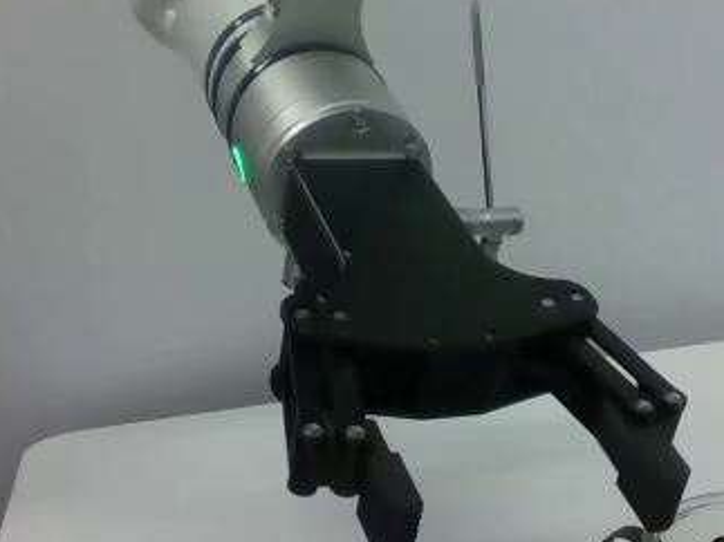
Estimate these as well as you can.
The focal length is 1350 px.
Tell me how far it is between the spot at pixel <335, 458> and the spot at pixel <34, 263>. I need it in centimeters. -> I get 45 cm.
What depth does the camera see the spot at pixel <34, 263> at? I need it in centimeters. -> 79 cm, roughly.
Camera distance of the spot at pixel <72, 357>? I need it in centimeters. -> It's about 80 cm away.
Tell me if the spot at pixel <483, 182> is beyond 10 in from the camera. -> yes
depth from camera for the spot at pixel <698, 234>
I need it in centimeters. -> Somewhere near 85 cm.
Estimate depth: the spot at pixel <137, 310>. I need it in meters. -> Close to 0.80 m.
